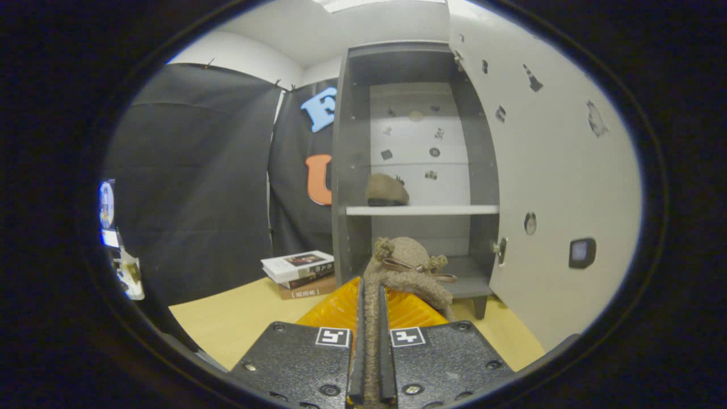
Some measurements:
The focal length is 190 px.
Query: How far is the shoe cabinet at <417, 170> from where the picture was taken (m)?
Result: 0.629 m
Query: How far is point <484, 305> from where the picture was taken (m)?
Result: 0.326 m
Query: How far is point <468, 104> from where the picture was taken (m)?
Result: 0.428 m
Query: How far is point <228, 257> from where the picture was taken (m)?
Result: 0.771 m
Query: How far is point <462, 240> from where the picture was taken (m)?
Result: 0.566 m
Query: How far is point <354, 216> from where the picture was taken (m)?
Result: 0.482 m
